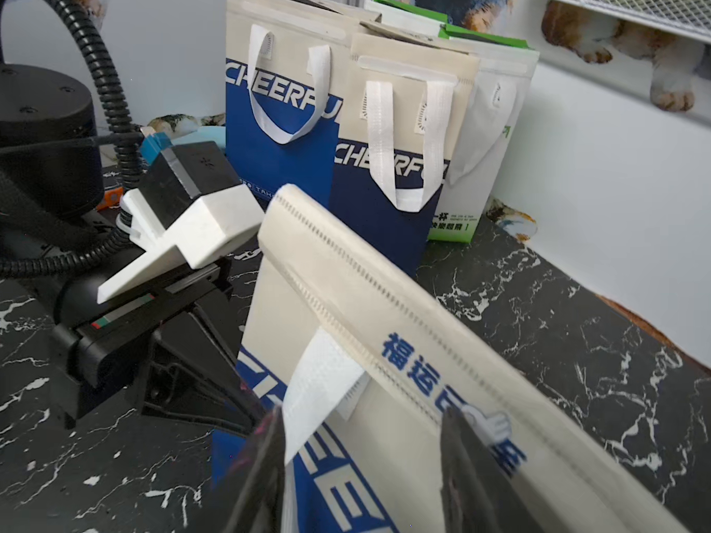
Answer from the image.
- Seen from the wrist camera, should the robot steer its gripper right or left to approach the white woven handle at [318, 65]?
= left
- If I nudge the white woven handle horizontally to increase its separation from the gripper, does it move right or left?
= left
